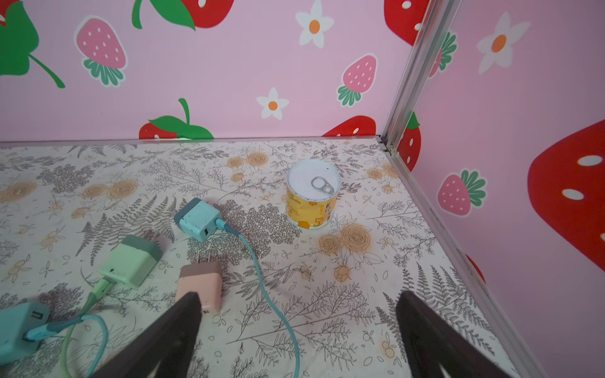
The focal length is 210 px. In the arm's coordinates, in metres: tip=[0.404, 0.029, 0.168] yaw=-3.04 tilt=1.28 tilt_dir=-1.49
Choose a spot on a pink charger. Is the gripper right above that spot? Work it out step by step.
Pink charger: pixel (200, 278)
Where the gripper would land: (288, 368)
Error right in the image ≈ -0.096 m
Error up in the image ≈ 0.067 m
Image right, in the arm's axes = (cos(yaw), sin(yaw)) = (cos(-3.04), sin(-3.04)) = (-0.995, -0.101)
Image up, in the arm's axes = (-sin(yaw), cos(yaw)) = (0.101, -0.995)
Move = error right × image right + error up × image up = -0.096 × (-0.995, -0.101) + 0.067 × (0.101, -0.995) = (0.102, -0.057) m
Goal = tip + move = (0.404, 0.029) + (0.102, -0.057) = (0.506, -0.028) m
Length of the move = √(0.102² + (-0.057)²) = 0.117 m
Lined up (within 0.02 m)? 0.117 ≥ 0.02, so no
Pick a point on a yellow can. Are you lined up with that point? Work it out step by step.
Yellow can: pixel (314, 181)
Where the gripper would land: (288, 368)
Error right in the image ≈ 0.029 m
Error up in the image ≈ 0.175 m
Image right, in the arm's axes = (cos(yaw), sin(yaw)) = (cos(-3.04), sin(-3.04)) = (-0.995, -0.101)
Image up, in the arm's axes = (-sin(yaw), cos(yaw)) = (0.101, -0.995)
Move = error right × image right + error up × image up = 0.029 × (-0.995, -0.101) + 0.175 × (0.101, -0.995) = (-0.011, -0.177) m
Goal = tip + move = (0.404, 0.029) + (-0.011, -0.177) = (0.393, -0.148) m
Length of the move = √((-0.011)² + (-0.177)²) = 0.177 m
Lined up (within 0.02 m)? 0.177 ≥ 0.02, so no
